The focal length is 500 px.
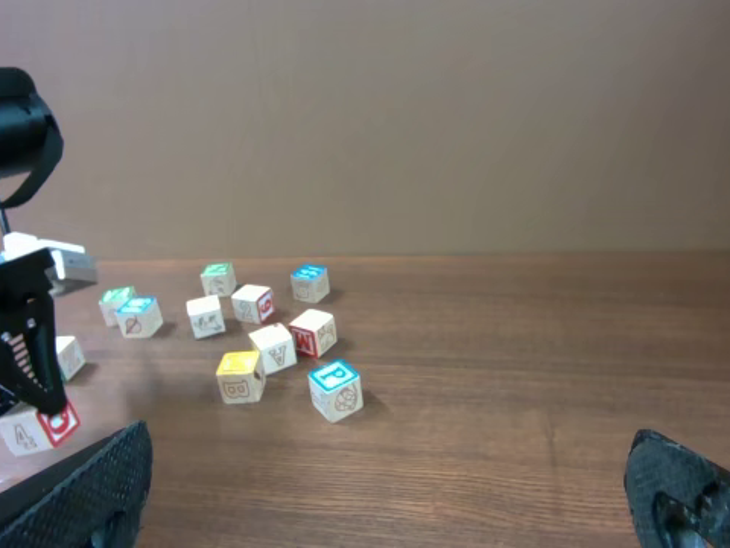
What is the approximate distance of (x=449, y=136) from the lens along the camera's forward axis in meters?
0.56

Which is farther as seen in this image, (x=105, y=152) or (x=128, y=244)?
(x=128, y=244)

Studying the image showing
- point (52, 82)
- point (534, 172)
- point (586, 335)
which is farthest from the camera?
point (52, 82)

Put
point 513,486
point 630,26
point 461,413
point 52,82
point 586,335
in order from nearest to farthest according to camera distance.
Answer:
point 513,486, point 461,413, point 586,335, point 630,26, point 52,82

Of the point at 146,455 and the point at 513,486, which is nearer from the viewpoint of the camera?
the point at 146,455

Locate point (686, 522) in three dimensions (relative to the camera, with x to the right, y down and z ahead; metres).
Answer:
(0.051, 0.039, 0.075)

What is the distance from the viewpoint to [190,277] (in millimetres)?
635

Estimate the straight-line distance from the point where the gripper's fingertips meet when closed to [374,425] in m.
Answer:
0.28

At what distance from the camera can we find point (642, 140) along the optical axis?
53.0cm

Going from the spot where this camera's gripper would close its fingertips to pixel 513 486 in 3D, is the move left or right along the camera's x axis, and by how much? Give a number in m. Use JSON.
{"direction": "right", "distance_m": 0.089}

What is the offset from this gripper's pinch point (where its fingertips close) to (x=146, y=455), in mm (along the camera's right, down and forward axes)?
(-47, 0, 2)

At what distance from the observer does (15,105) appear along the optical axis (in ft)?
1.07

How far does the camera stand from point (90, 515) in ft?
0.26

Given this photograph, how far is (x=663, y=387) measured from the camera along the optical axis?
368 millimetres

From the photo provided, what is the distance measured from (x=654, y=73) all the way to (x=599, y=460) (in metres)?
0.41

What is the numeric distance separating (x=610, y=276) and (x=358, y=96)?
0.35 meters

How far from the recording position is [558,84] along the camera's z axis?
519 millimetres

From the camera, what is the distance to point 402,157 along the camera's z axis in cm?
58.3

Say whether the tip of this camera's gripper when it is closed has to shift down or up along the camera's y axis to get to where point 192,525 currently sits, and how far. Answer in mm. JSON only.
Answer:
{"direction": "down", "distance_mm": 118}

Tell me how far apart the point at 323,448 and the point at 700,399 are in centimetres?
28.0

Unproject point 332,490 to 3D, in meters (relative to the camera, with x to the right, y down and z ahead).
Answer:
(-0.020, 0.138, 0.316)

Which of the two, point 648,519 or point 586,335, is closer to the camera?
point 648,519

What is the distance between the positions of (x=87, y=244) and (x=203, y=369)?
0.38 metres

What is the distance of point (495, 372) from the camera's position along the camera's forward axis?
0.41 meters

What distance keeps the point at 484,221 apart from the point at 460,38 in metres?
0.21

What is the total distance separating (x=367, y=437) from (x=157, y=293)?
14.35 inches

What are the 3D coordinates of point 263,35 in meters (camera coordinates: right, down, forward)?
(-0.111, -0.264, 0.549)
